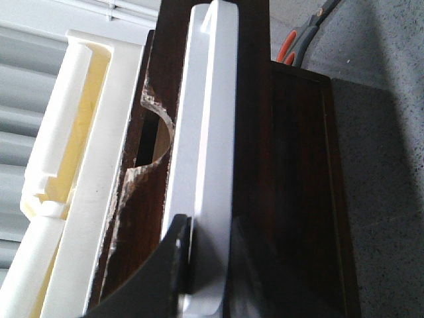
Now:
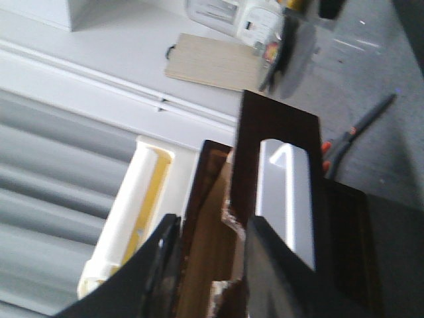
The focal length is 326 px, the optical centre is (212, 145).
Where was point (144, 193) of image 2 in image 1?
[80, 96]
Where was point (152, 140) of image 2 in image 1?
[85, 35]
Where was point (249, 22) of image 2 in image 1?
out of view
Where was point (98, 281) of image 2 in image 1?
[37, 195]
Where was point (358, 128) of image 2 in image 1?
[326, 7]
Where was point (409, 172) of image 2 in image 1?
[379, 46]
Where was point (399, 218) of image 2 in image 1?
[366, 98]
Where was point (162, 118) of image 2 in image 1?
[116, 28]
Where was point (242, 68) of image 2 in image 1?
out of view
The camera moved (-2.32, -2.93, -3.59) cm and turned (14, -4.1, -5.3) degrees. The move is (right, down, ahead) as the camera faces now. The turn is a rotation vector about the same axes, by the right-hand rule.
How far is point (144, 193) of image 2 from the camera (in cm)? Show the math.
Same point in image 1: (80, 96)
Lens distortion: small
Without the rotation = (80, 96) rotated by (-14, 4.1, 5.3) degrees = (109, 166)
Shift in x = 109 - 144 = -35 px
Pixels from centre = 109 - 212 = -103 px
Depth = (focal length * move right - pixels from centre * move ahead) / shift = (326 * (-2.32) - (-103) * (-3.59)) / (-35) = (-756.32 - 369.77) / (-35) = -1126.09 / (-35) = 32.2 cm
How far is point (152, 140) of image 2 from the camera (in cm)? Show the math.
Same point in image 1: (85, 35)
Lens distortion: small
Without the rotation = (85, 35) rotated by (-14, 4.1, 5.3) degrees = (123, 111)
Shift in x = 123 - 152 = -29 px
Pixels from centre = 123 - 212 = -89 px
Depth = (focal length * move right - pixels from centre * move ahead) / shift = (326 * (-2.32) - (-89) * (-3.59)) / (-29) = (-756.32 - 319.51) / (-29) = -1075.83 / (-29) = 37.1 cm
